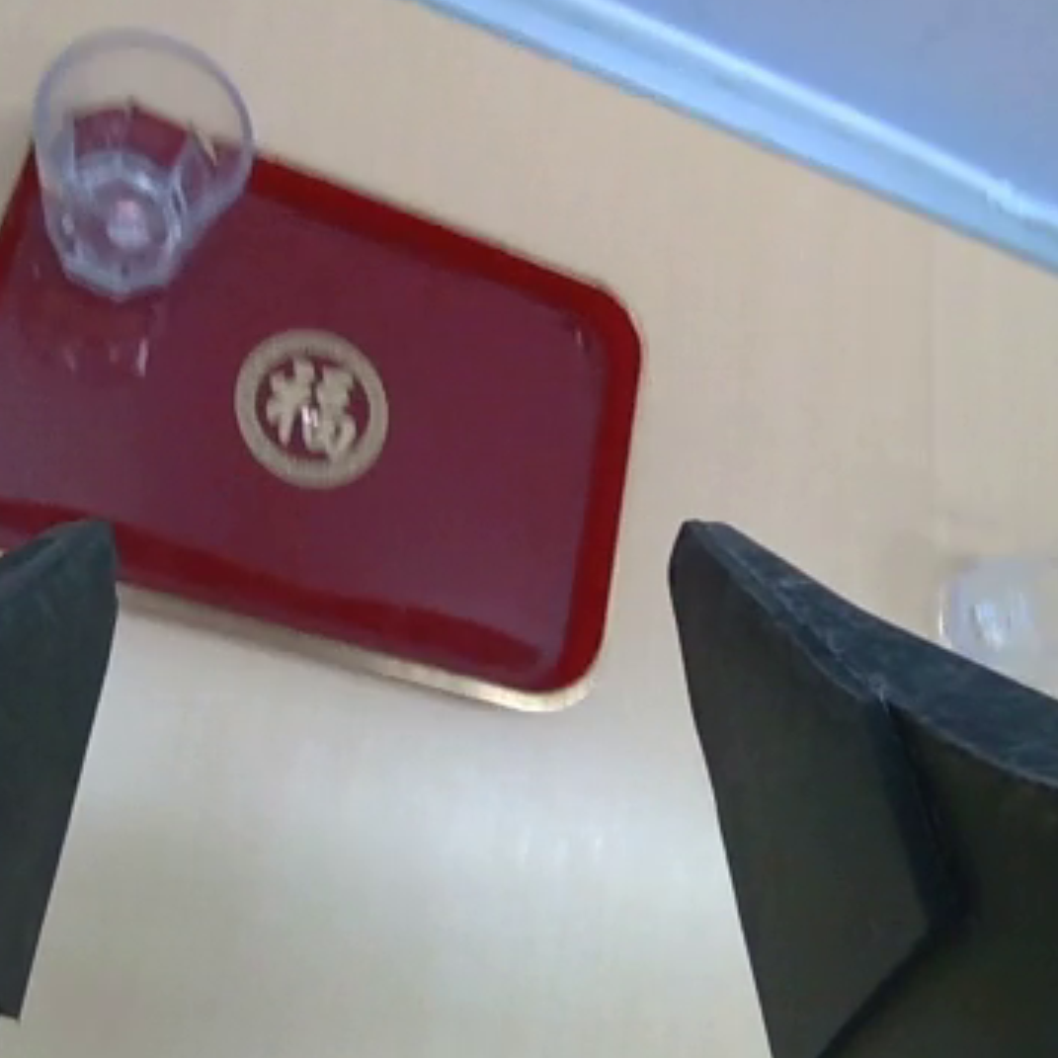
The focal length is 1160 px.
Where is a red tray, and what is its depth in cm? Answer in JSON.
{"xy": [354, 434], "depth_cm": 41.7}
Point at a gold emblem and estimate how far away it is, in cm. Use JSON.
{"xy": [306, 395], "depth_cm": 41.5}
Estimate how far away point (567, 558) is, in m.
0.432
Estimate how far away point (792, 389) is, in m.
0.501
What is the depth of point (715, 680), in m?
0.132
